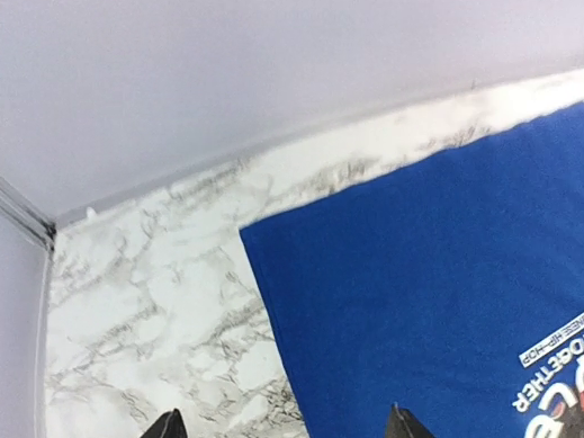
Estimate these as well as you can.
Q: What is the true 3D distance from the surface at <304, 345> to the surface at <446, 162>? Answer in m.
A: 0.237
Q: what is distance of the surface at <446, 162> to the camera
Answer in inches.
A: 14.9
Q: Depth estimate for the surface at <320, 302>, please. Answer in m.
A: 0.330
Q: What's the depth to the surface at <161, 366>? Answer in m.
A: 0.330
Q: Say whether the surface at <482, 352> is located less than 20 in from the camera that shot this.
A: yes
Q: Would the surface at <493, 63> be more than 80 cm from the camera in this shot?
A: no
